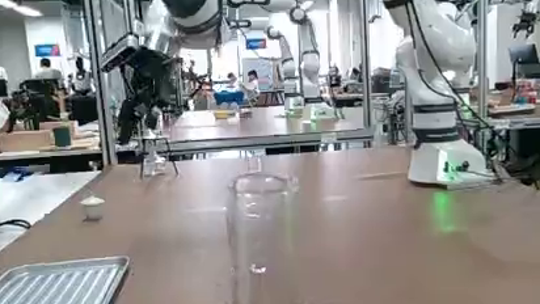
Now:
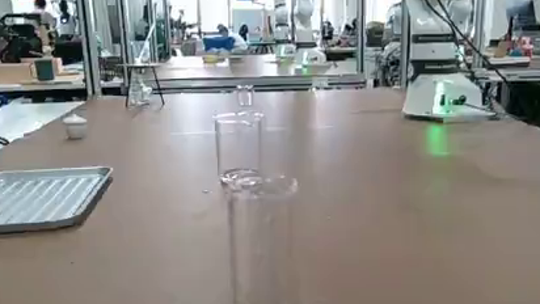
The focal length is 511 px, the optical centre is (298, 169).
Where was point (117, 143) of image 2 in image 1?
[133, 224]
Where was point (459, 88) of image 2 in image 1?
[462, 154]
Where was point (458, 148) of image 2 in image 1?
[463, 221]
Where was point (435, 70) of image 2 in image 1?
[437, 138]
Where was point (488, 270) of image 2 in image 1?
out of view
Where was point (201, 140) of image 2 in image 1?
[214, 219]
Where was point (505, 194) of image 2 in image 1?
[506, 280]
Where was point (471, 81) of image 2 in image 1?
[473, 147]
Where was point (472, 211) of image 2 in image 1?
[474, 303]
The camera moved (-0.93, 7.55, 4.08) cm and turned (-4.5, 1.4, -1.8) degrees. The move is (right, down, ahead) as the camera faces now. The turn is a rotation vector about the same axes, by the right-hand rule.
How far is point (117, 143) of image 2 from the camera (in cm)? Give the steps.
Same point in image 1: (133, 224)
Lens distortion: small
Corrected for the turn = (133, 224) rotated by (4.5, -1.4, 1.8) degrees = (119, 179)
Parallax in y = 179 - 143 = 36 px
Pixels from centre = 179 - 169 = 10 px
Depth = (focal length * move down - pixels from centre * move ahead) / parallax = (511 * 7.55 - 10 * 4.08) / 36 = (3858.05 - 40.8) / 36 = 3817.25 / 36 = 106.0 cm
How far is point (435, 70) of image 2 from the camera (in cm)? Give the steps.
Same point in image 1: (437, 138)
Lens distortion: small
Corrected for the turn = (437, 138) rotated by (4.5, -1.4, 1.8) degrees = (426, 102)
Parallax in y = 102 - 70 = 32 px
Pixels from centre = 102 - 169 = -67 px
Depth = (focal length * move down - pixels from centre * move ahead) / parallax = (511 * 7.55 - (-67) * 4.08) / 32 = (3858.05 - (-273.36)) / 32 = 4131.41 / 32 = 129.1 cm
